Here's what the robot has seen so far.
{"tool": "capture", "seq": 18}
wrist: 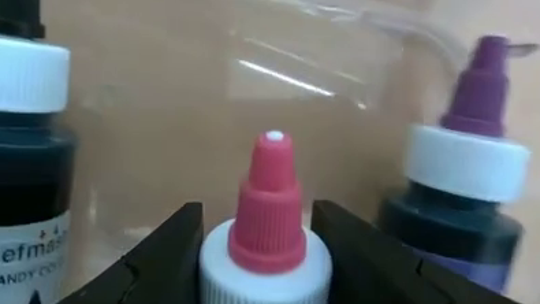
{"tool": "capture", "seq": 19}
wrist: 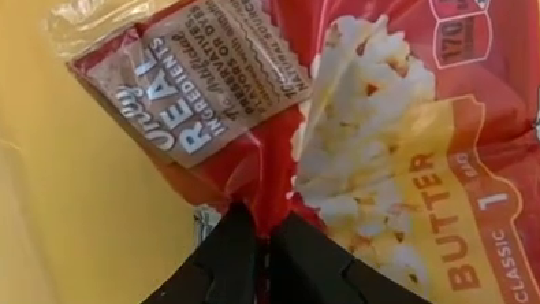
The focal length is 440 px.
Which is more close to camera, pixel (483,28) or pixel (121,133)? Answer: pixel (483,28)
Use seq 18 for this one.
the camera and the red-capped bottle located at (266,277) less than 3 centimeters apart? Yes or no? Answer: no
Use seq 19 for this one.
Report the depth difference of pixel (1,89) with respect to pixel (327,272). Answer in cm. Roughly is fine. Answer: 5 centimeters
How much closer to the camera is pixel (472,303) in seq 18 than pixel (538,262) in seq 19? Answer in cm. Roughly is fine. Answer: 4 centimeters
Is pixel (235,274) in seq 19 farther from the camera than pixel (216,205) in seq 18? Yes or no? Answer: no
